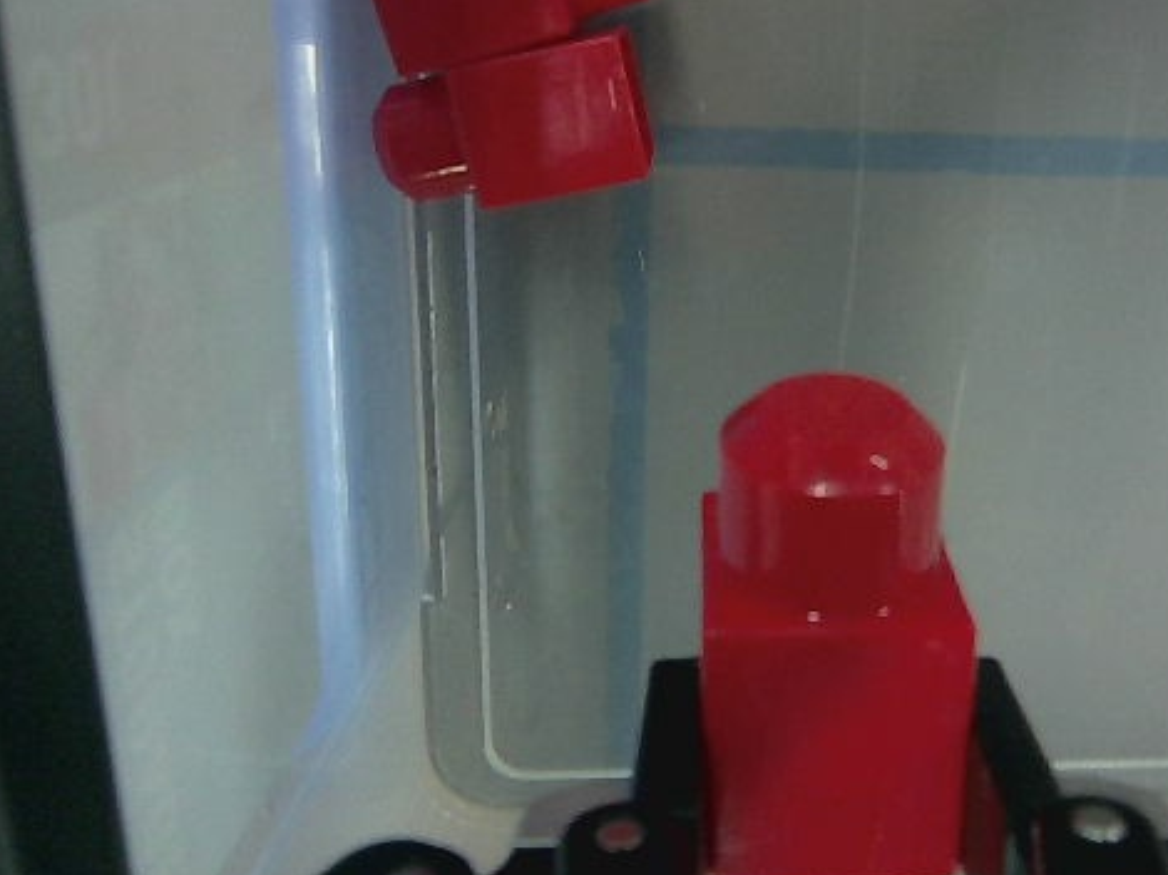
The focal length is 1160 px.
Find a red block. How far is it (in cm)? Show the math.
Pixel: (841, 635)
Edge pixels: (704, 631), (972, 631)
Size in the image = 972 − 704 = 268 px
Real size ≈ 3.1 cm
Distance from the camera = focal length × real size / size in the image = 1160 × 3.1 / 268 = 13.4 cm
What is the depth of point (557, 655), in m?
0.360
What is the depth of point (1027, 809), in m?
0.120
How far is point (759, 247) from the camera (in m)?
0.321
